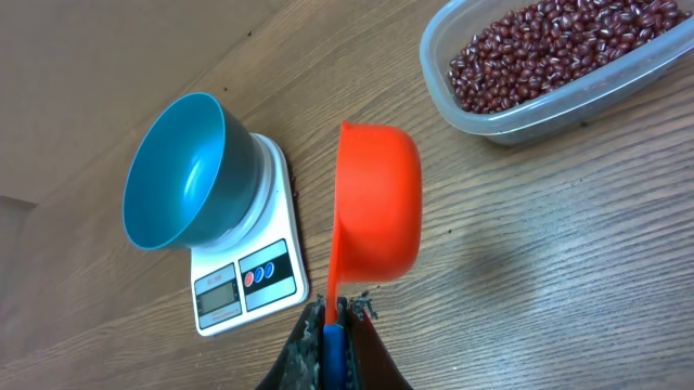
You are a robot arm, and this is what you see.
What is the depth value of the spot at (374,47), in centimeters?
Roughly 39.4 centimeters from the viewpoint.
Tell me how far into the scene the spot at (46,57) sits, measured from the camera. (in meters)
About 0.535 meters from the camera.
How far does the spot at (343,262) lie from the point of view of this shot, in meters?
It's 0.096 meters away.
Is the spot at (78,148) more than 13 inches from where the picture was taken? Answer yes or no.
Yes.
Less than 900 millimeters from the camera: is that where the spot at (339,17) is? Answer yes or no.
Yes.
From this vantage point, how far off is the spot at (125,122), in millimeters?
Around 677 millimeters.
